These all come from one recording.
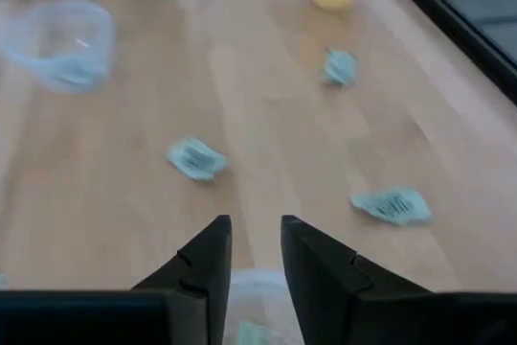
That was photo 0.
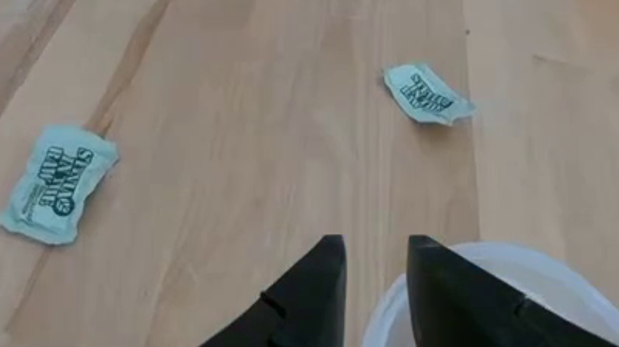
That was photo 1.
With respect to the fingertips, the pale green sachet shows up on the left side of the frame.
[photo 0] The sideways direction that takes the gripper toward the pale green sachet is right.
